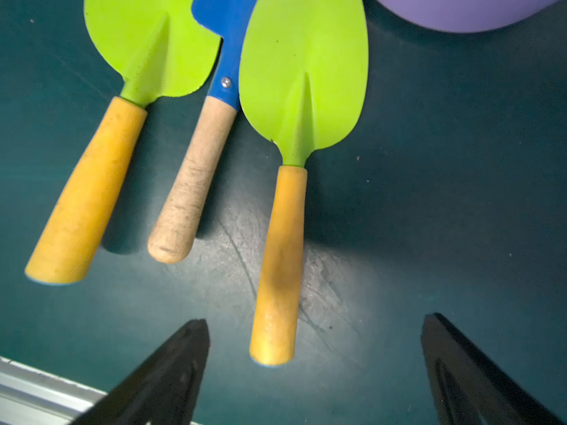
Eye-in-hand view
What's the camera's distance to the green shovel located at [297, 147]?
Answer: 139mm
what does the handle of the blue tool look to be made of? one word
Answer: wood
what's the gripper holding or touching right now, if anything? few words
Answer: nothing, gripper is empty
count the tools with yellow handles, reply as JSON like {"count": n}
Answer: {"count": 2}
